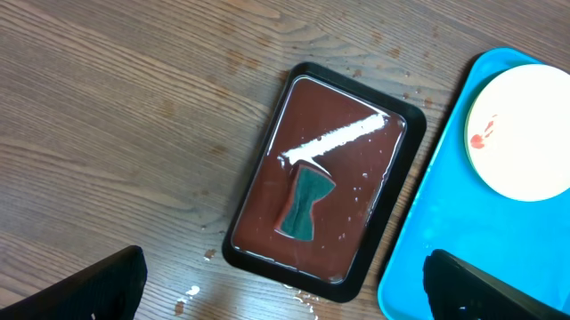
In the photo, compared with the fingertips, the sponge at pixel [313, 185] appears higher.
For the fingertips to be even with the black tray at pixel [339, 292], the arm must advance 0.20 m.
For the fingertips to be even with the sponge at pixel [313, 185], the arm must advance 0.27 m.
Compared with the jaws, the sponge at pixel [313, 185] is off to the right.
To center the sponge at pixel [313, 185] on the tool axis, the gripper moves 0.04 m to the right and 0.13 m down.
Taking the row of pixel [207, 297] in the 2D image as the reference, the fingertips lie above it.
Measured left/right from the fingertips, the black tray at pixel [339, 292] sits 0.07 m to the right.
